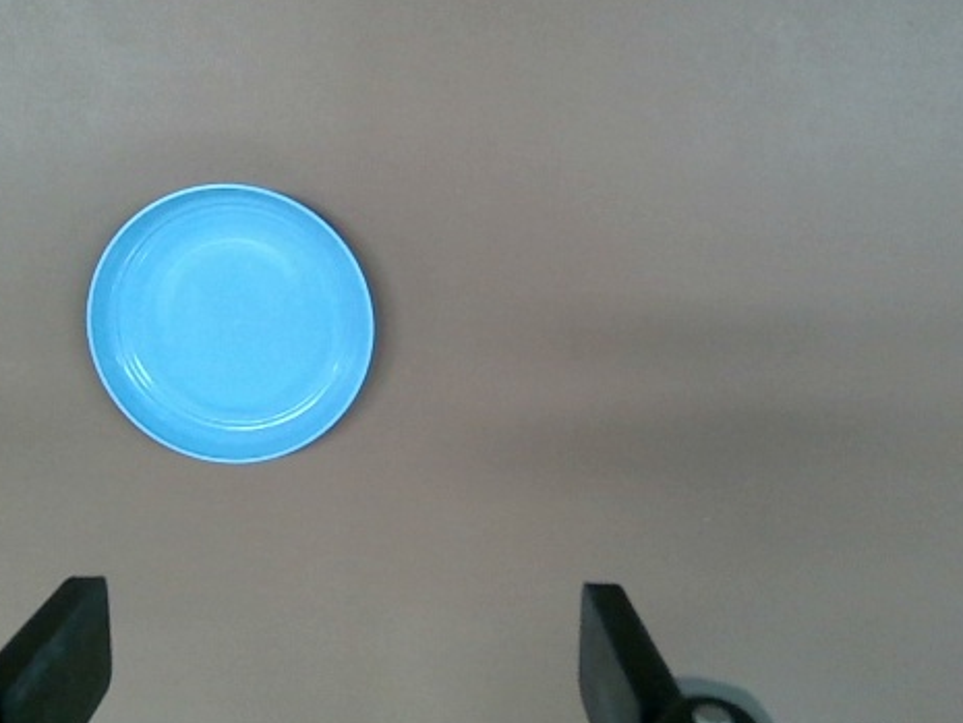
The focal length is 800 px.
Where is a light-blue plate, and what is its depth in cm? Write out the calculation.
Location: (232, 324)
Edge pixels: (85, 324), (375, 324)
Size in pixels = 375 - 85 = 290 px
Physical size ~ 20.2 cm
Distance = focal length * physical size / size in pixels = 800 * 20.2 / 290 = 55.7 cm
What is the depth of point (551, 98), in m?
0.552
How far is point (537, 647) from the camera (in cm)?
62.7
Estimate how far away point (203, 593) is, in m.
0.618
